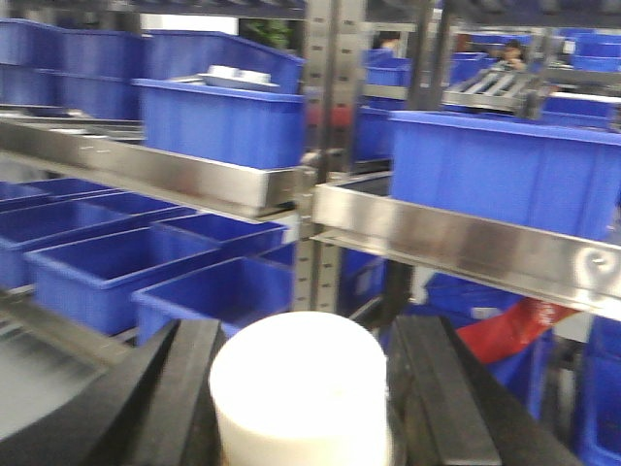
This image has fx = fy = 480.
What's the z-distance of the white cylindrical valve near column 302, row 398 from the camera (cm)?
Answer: Roughly 9.0 cm.
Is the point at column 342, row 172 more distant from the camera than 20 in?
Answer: Yes.
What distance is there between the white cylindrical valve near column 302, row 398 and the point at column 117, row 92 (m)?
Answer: Around 1.700 m, point to point.
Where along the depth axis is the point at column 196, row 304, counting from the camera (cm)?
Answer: About 121.5 cm from the camera.
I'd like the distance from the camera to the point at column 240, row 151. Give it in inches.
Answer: About 39.0 in from the camera.
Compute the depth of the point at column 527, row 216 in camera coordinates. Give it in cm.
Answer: Looks like 69.8 cm.
